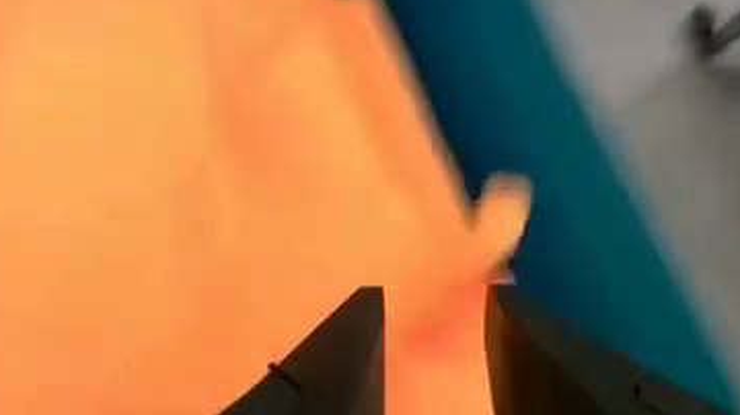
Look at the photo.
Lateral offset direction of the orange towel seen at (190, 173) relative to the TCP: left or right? left
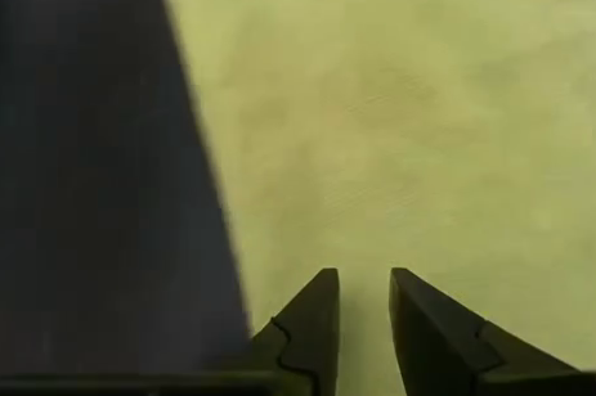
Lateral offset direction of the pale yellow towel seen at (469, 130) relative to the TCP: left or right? right
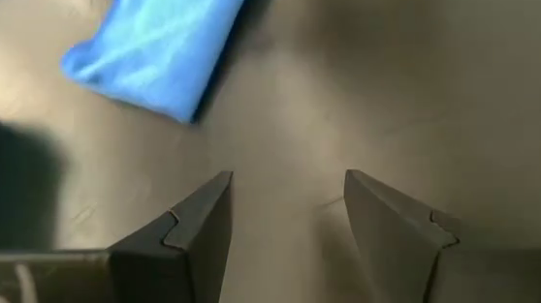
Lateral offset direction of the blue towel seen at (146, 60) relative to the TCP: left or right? left
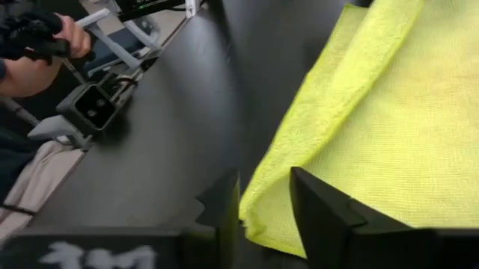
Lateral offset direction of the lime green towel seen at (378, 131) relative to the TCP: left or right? right
